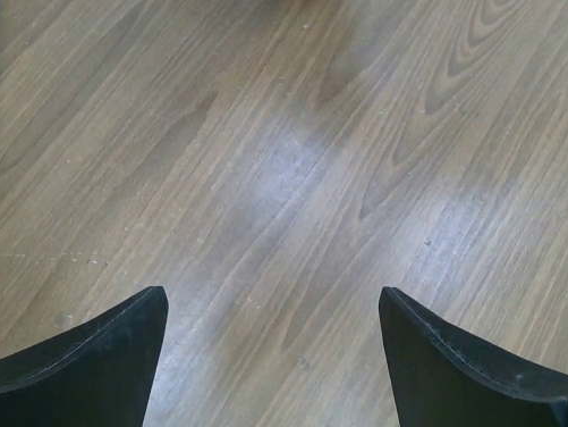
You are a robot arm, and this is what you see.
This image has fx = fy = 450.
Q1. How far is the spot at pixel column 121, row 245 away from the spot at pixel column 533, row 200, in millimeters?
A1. 281

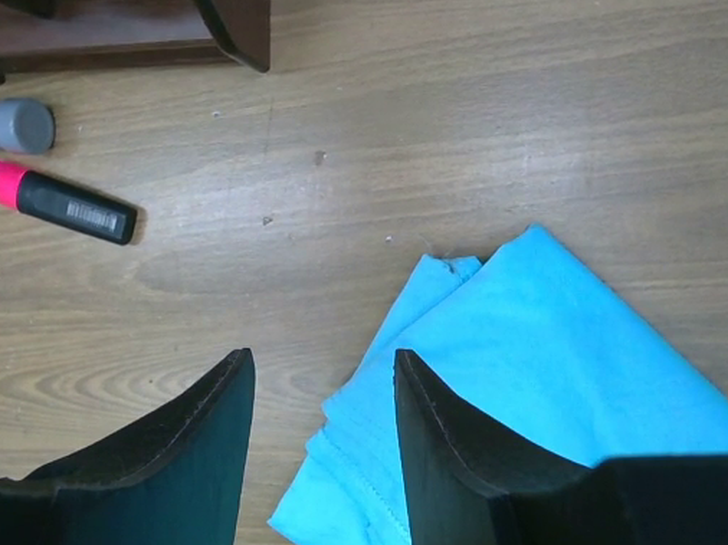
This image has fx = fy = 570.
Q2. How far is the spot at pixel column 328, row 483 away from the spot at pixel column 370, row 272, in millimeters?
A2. 121

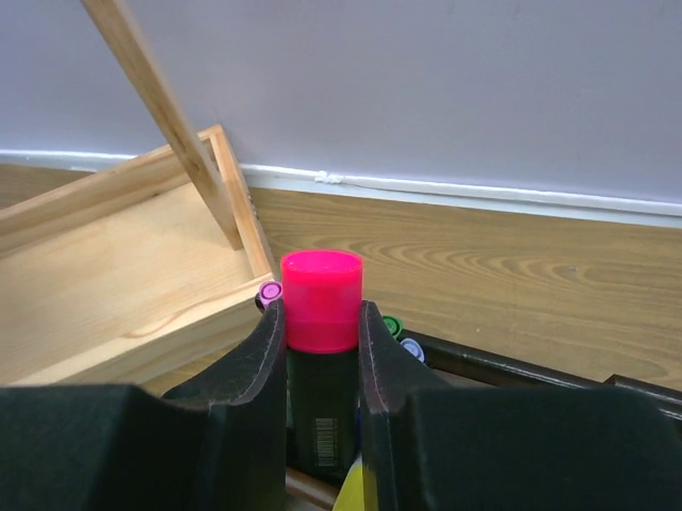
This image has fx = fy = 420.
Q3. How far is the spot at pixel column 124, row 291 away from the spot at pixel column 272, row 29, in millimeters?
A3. 282

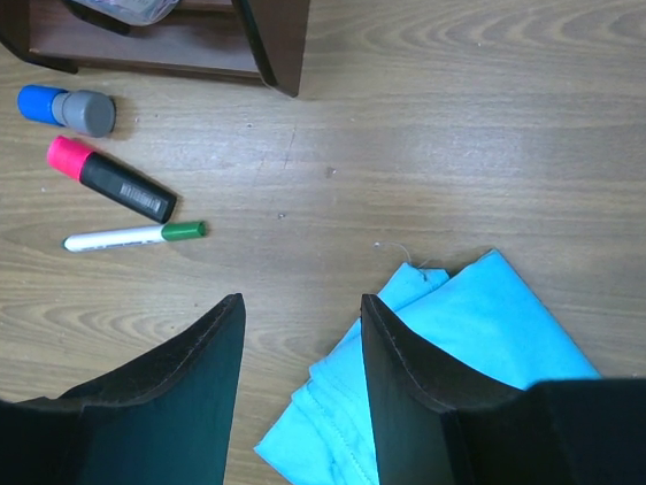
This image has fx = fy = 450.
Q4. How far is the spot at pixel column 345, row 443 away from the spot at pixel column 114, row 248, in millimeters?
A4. 230

